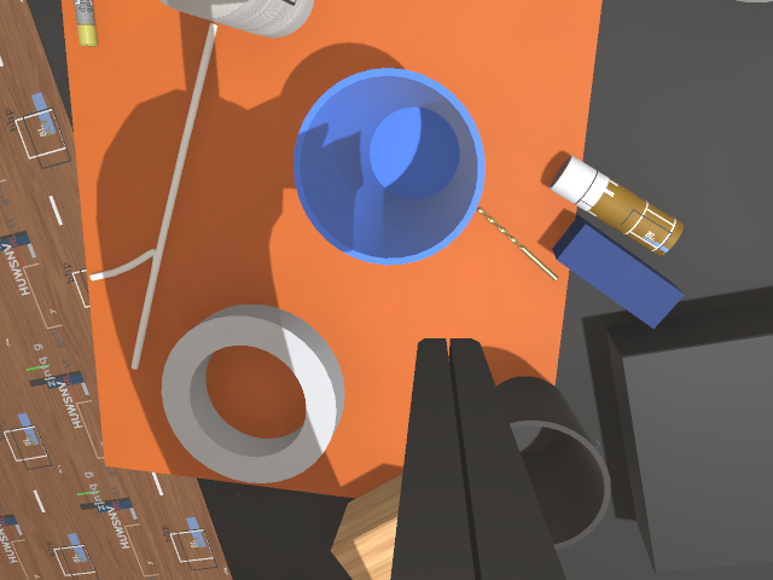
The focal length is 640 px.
Distance from the claw tips to the cup at <389, 166> is estimated at 26.7 cm.
The approach depth from the fingertips to the cup at <557, 458> is about 17.3 cm.
The horizontal offset in the image from the tool tip to the block at <616, 272> is 11.0 cm right.
The lateral move that lines the hand up with the roll of tape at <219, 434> is 12.1 cm left.
Of the battery and the cube at <370, 533>, the one the claw is nearest to is the battery.
